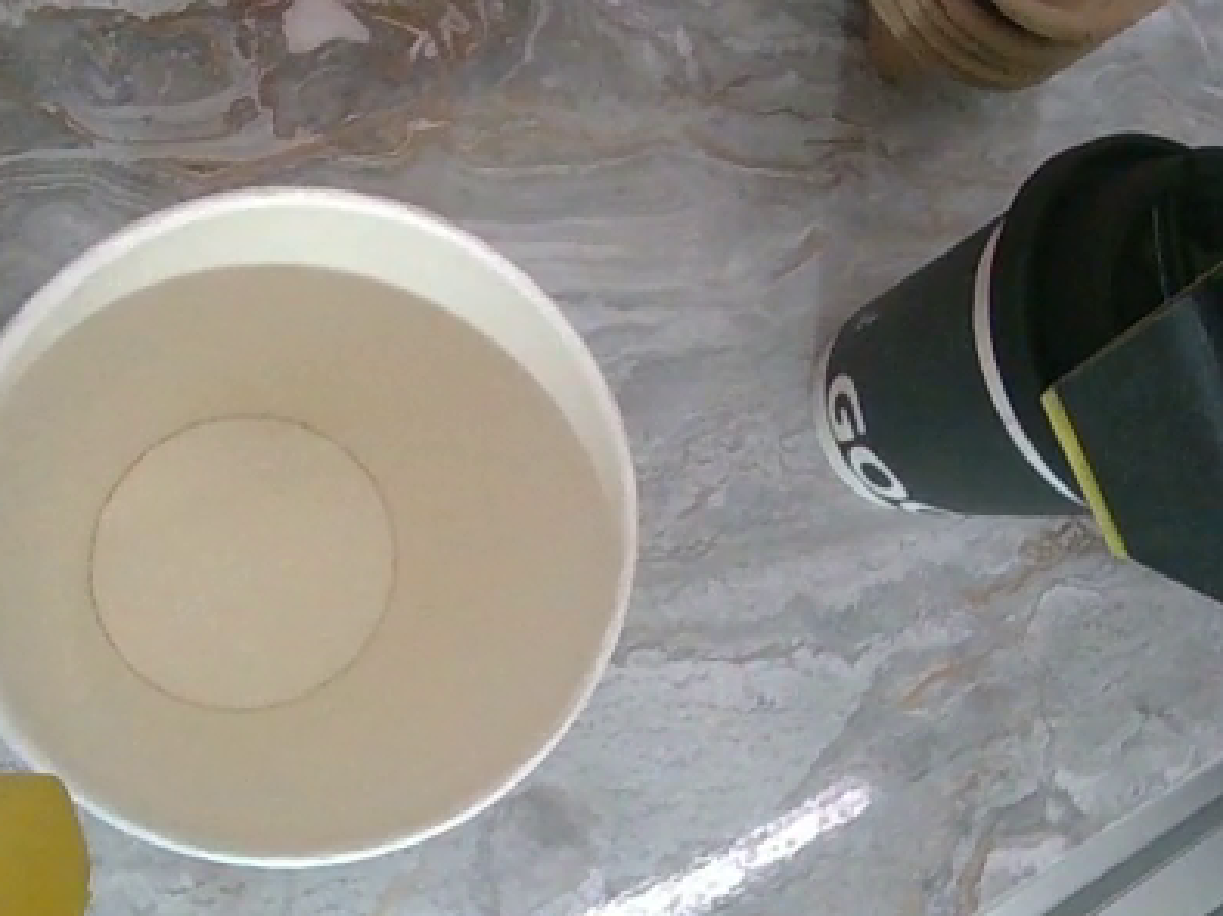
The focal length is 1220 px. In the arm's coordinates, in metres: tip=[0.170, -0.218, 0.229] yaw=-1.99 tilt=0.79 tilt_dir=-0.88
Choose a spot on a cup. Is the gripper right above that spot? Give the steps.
Cup: pixel (287, 485)
Spot straight below the gripper: (448, 779)
Gap right in the image ~ -0.013 m
Gap up in the image ~ 0.053 m
Image right, in the arm's axes = (cos(yaw), sin(yaw)) = (cos(-1.99), sin(-1.99)) = (-0.407, -0.913)
Image up, in the arm's axes = (-sin(yaw), cos(yaw)) = (0.913, -0.407)
Move = gap right * image right + gap up * image up = -0.013 * (-0.407, -0.913) + 0.053 * (0.913, -0.407) = (0.054, -0.010) m
New position = tip + move = (0.170, -0.218) + (0.054, -0.010) = (0.224, -0.228) m
Length of the move = sqrt(0.054**2 + (-0.010)**2) = 0.055 m
Lined up (within 0.02 m)? 0.055 >= 0.02, so no
